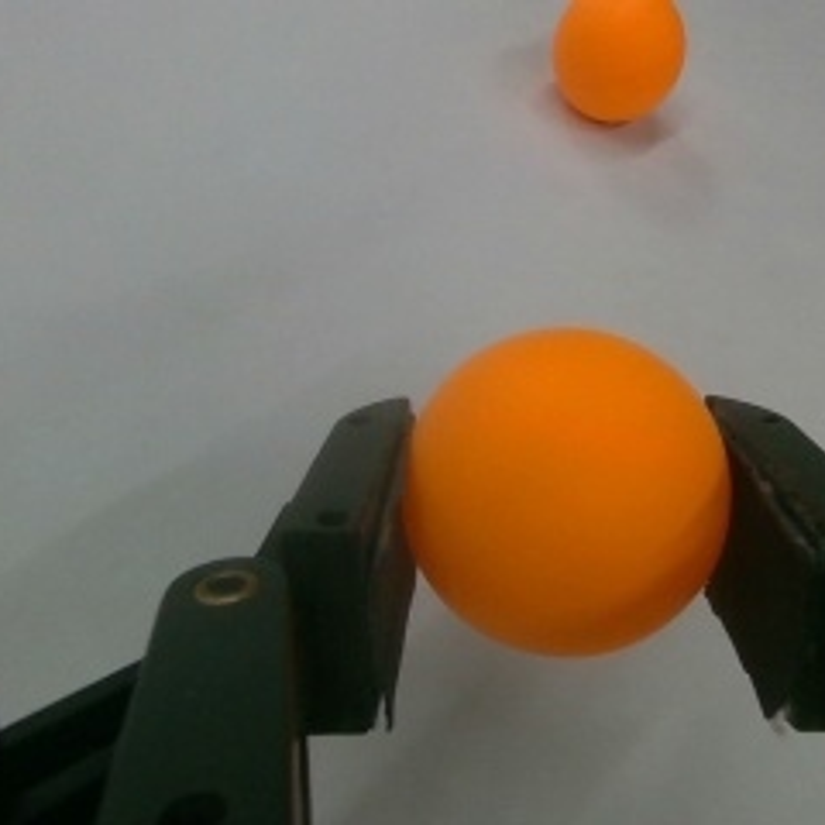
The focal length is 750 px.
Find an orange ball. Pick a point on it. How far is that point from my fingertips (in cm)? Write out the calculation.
Where the fingertips would meet: at (553, 455), depth ≈ 11.2 cm
Orange ball: at (568, 493), depth ≈ 7.4 cm
Ahead = object depth − fingertip depth = 7.4 − 11.2 = -3.8 cm
Right of the fingertips ≈ -0.2 cm
Down from the fingertips ≈ 0.1 cm
Distance = √(ahead² + right² + down²) = √((-3.8)² + (-0.2)² + 0.1²) = 3.8 cm
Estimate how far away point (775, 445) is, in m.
0.083
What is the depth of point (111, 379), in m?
0.151
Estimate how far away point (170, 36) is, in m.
0.214
